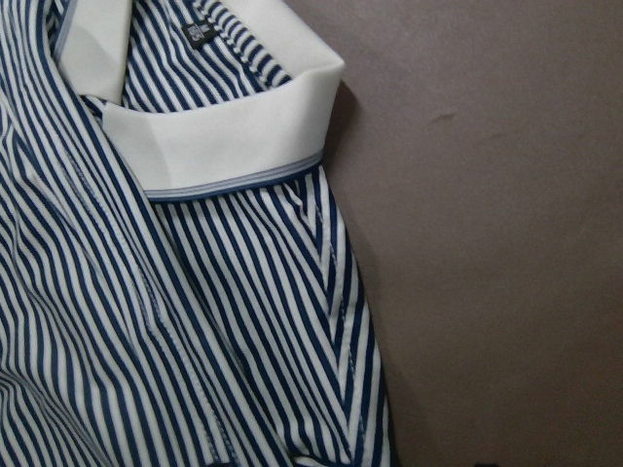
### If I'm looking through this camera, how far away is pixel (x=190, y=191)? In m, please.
0.201 m

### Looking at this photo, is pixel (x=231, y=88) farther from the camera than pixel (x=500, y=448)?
Yes

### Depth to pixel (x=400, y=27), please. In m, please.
0.184 m

